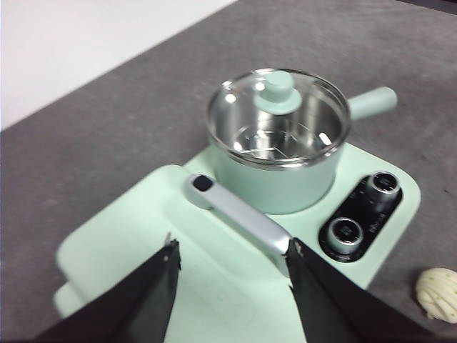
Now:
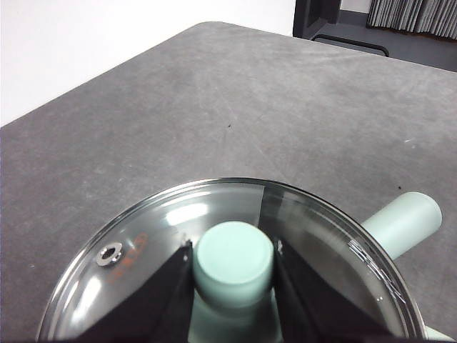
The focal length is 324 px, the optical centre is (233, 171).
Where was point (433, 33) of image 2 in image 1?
out of view
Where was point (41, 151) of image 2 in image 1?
[168, 69]
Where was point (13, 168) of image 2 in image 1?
[152, 78]
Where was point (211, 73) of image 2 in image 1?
[282, 20]
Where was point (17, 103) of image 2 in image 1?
[150, 38]
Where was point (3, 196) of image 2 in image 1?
[149, 92]
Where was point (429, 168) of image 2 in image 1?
[433, 94]
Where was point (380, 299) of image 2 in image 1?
[336, 112]
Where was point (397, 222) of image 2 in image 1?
[367, 98]
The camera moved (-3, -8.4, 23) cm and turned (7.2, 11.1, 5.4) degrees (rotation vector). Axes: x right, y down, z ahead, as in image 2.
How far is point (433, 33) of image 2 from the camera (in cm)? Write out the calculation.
In image 1: out of view, so can't triangulate
Estimated depth ≈ 263.4 cm
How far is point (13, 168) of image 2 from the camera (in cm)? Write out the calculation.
In image 1: (152, 78)
Lens distortion: small
Corrected for the turn = (152, 78) rotated by (-7.2, -11.1, -5.4) degrees = (77, 127)
Disparity in x = 77 − 13 = 64 px
Pixels from centre = 77 − 233 = -156 px
Depth = (focal length × move right − pixels from centre × move ahead) / disparity = (324 × (-3) − (-156) × 23) / 64 = (-972 − (-3588)) / 64 = 2616 / 64 = 40.9 cm
